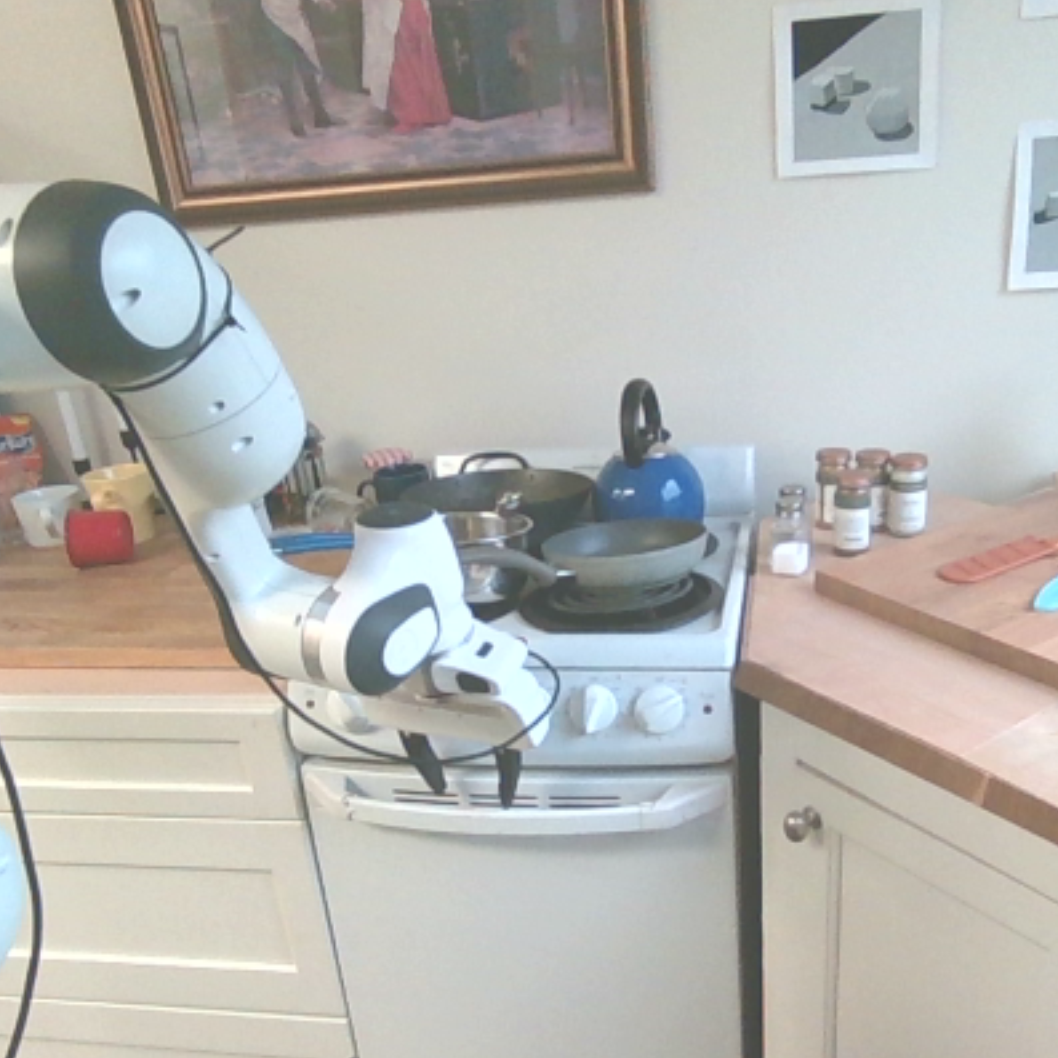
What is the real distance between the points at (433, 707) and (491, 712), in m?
0.066
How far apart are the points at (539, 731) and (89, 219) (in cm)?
61.7
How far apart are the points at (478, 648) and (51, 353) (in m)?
0.510
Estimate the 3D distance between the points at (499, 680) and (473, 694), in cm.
3.8
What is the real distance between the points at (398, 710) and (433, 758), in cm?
7.9
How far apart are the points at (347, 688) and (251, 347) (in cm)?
30.6
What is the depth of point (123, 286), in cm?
51.7
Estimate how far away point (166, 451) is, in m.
0.698
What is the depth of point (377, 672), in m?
0.860
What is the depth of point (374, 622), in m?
0.852
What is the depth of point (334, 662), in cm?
85.6
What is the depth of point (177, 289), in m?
0.542
